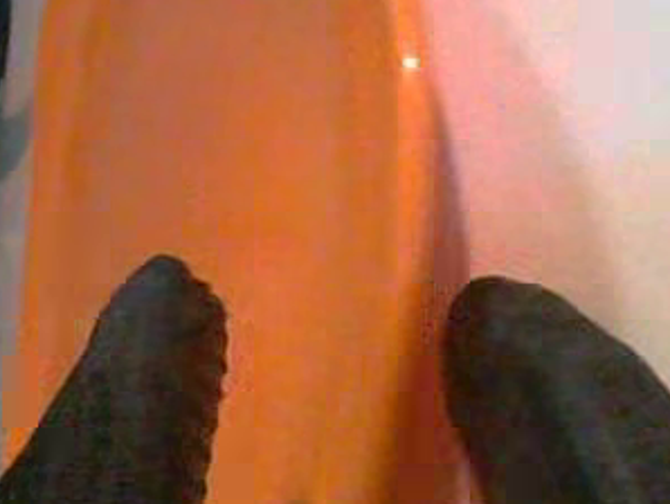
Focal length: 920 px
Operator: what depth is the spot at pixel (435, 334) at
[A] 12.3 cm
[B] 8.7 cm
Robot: A
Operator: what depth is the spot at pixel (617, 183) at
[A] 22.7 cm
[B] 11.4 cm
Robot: B
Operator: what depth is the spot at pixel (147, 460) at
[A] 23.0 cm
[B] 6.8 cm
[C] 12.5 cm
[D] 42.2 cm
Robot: B
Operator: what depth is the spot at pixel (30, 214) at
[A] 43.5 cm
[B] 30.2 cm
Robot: B
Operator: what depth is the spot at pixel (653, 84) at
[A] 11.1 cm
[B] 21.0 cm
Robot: A
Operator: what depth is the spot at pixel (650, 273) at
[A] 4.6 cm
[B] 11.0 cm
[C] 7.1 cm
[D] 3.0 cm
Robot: B
